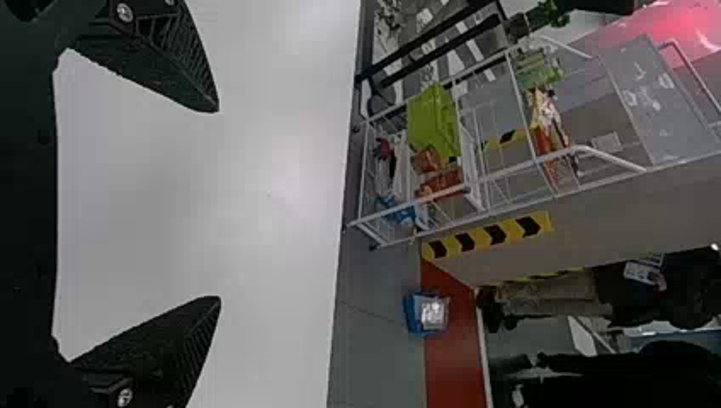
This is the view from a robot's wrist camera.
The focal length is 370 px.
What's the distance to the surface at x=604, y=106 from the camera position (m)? That's 2.084 m.
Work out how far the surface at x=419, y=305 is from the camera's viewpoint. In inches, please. Its depth is about 79.7 in.
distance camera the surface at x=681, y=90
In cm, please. About 141.6 cm.
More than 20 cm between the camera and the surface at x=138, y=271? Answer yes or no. Yes.
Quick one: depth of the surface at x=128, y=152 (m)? 0.302 m.
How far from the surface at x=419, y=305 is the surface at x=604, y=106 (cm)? That's roughly 154.2 cm.
